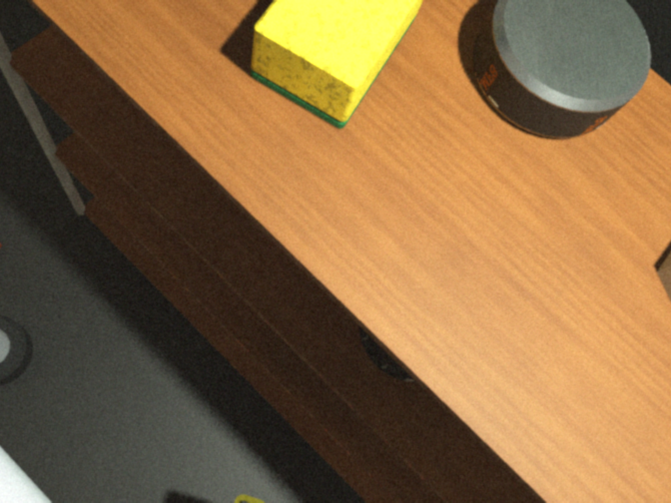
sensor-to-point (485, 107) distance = 13.8 inches
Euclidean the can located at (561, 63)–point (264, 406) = 19.9 inches
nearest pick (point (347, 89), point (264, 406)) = Point (347, 89)
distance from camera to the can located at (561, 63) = 12.7 inches
